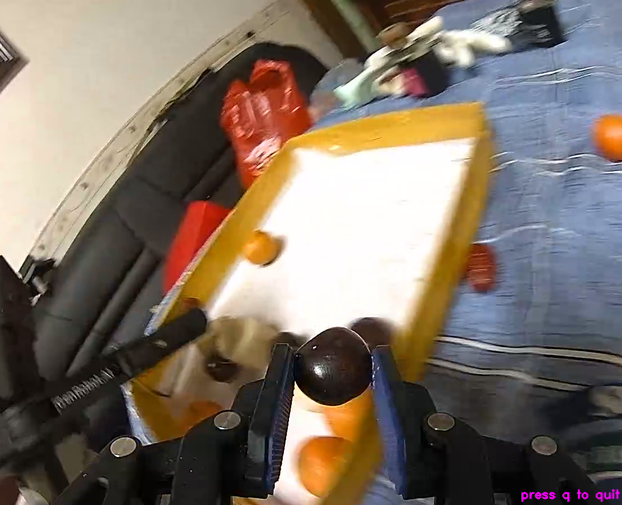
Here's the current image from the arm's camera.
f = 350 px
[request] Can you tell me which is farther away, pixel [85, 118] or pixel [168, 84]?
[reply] pixel [168, 84]
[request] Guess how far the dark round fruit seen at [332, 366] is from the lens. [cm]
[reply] 11.0
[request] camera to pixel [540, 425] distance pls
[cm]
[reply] 11.7
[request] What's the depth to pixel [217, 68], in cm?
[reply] 131.6
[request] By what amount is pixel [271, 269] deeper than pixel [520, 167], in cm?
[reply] 10.2
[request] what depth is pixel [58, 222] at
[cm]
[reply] 105.3
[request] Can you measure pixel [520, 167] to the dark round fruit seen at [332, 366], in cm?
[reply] 20.8
